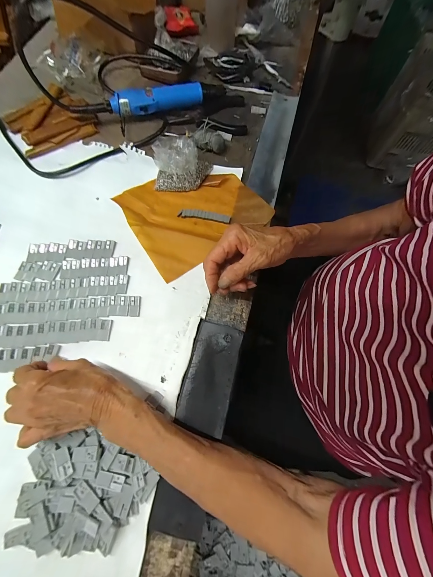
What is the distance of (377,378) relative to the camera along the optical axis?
22.0cm

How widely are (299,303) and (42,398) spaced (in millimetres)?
334

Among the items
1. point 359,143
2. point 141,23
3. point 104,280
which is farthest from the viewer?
point 359,143

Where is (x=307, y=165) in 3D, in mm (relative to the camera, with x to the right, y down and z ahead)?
(473, -634, 1178)

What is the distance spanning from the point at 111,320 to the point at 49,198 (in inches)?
9.58

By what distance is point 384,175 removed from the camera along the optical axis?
52.07 inches

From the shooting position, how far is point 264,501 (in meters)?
0.181

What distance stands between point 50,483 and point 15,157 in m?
0.493

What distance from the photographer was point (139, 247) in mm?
330

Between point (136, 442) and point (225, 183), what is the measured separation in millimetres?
371

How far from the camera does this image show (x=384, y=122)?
105.0cm

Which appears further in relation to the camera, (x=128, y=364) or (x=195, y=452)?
(x=128, y=364)

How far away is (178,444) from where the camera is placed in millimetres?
207

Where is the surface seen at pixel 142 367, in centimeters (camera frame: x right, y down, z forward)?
(-9.3, 9.9, 28.5)

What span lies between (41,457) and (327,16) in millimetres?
912

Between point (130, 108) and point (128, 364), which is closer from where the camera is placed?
point (128, 364)

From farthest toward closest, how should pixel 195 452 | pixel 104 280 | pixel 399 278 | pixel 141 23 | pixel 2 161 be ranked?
pixel 141 23 > pixel 2 161 > pixel 104 280 > pixel 399 278 > pixel 195 452

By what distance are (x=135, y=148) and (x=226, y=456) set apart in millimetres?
475

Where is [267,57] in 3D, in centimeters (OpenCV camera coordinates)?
(11.8, -54.1, 53.3)

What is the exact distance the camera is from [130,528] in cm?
23.2

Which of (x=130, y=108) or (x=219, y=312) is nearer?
(x=219, y=312)

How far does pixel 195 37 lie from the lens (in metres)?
0.560

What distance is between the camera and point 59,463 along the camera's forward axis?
0.793ft
